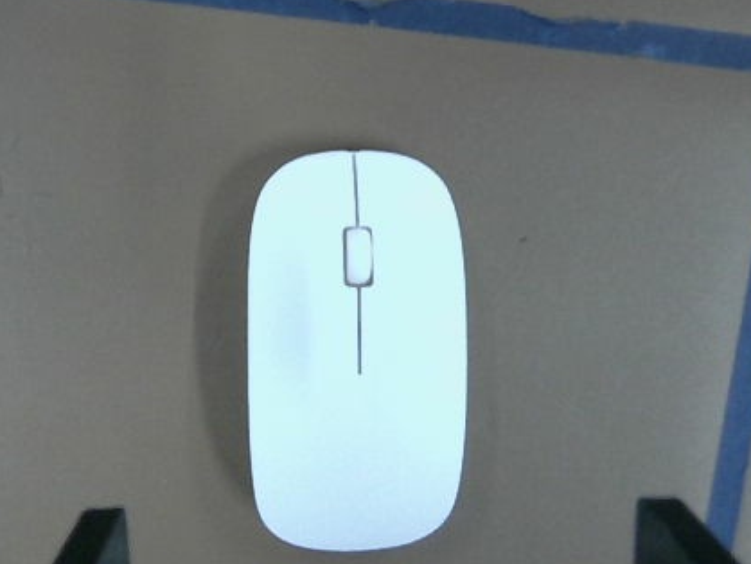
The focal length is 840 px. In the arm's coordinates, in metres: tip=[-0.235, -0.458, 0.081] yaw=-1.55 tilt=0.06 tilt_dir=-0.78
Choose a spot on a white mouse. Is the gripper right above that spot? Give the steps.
White mouse: pixel (356, 284)
Spot straight below the gripper: (349, 418)
Offset right in the image ~ 0.003 m
Offset up in the image ~ 0.036 m
Image right, in the arm's axes = (cos(yaw), sin(yaw)) = (cos(-1.55), sin(-1.55)) = (0.021, -1.000)
Image up, in the arm's axes = (-sin(yaw), cos(yaw)) = (1.000, 0.021)
Move = offset right * image right + offset up * image up = 0.003 * (0.021, -1.000) + 0.036 * (1.000, 0.021) = (0.036, -0.002) m
Goal = tip + move = (-0.235, -0.458) + (0.036, -0.002) = (-0.199, -0.460) m
Length of the move = sqrt(0.036**2 + (-0.002)**2) = 0.036 m
Lined up (within 0.02 m)? 0.036 >= 0.02, so no
